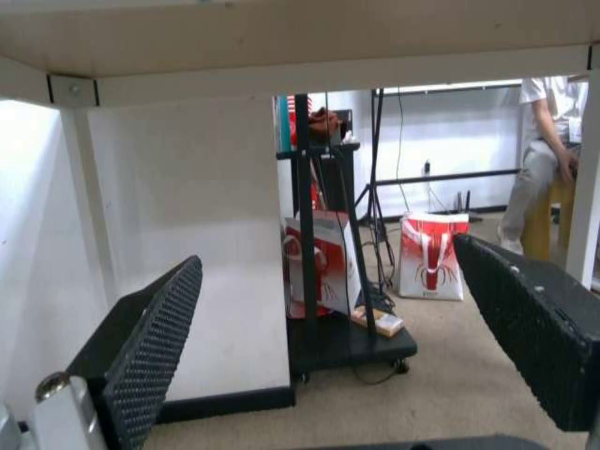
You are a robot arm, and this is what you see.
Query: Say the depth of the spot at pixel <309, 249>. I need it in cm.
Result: About 99.3 centimeters
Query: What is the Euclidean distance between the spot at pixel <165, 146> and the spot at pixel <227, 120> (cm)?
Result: About 16.8 centimeters
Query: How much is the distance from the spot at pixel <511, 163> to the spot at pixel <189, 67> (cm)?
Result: About 341.5 centimeters
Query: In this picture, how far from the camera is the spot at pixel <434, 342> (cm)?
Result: About 116.5 centimeters
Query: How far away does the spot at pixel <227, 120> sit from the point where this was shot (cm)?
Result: About 78.9 centimeters
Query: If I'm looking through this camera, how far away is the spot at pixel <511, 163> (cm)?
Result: About 307.8 centimeters
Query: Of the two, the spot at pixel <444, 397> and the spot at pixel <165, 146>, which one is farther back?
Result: The spot at pixel <444, 397>
